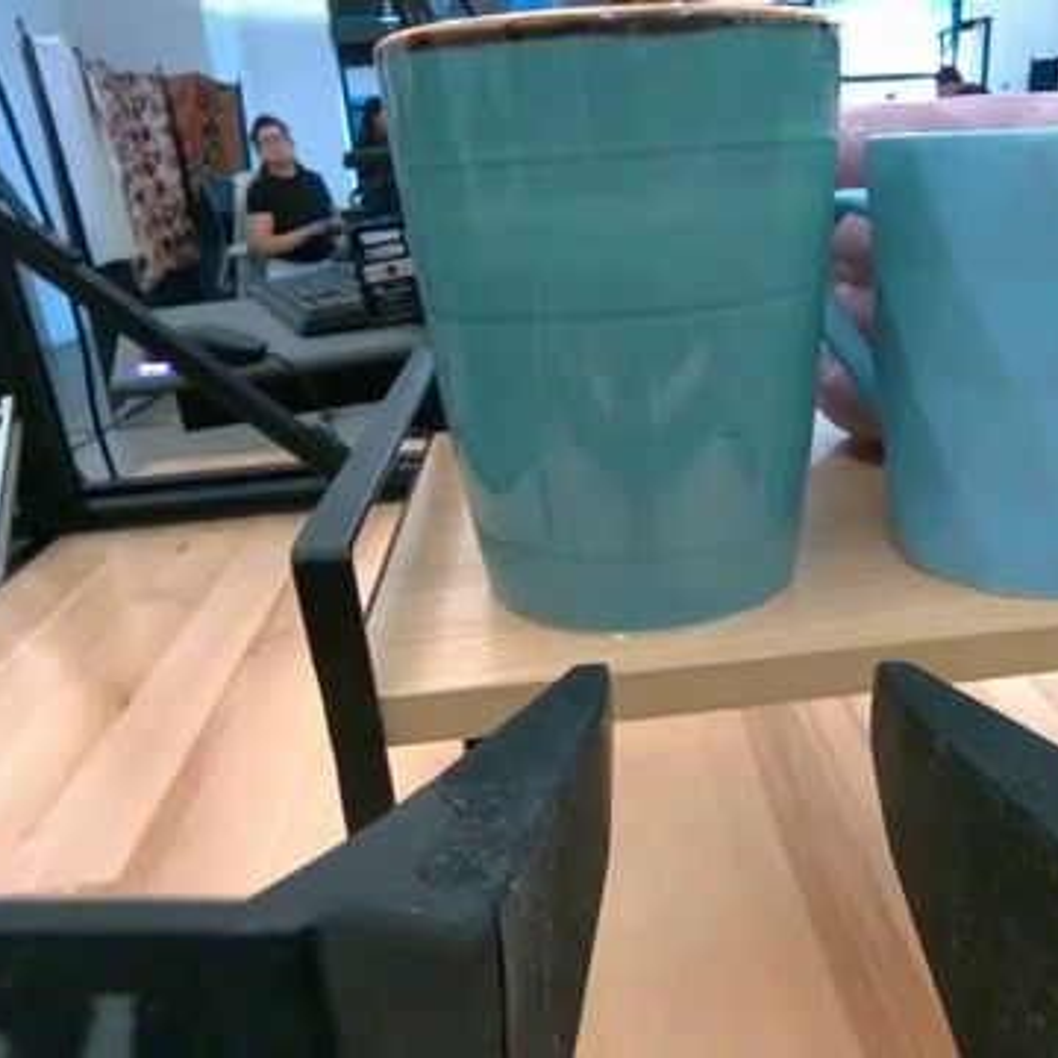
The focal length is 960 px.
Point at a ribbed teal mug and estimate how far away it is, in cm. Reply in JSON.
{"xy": [606, 130], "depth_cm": 16.4}
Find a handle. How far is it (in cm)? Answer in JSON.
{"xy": [850, 348], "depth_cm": 25.2}
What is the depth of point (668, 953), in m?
0.306
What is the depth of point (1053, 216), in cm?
18.4
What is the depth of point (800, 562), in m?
0.241
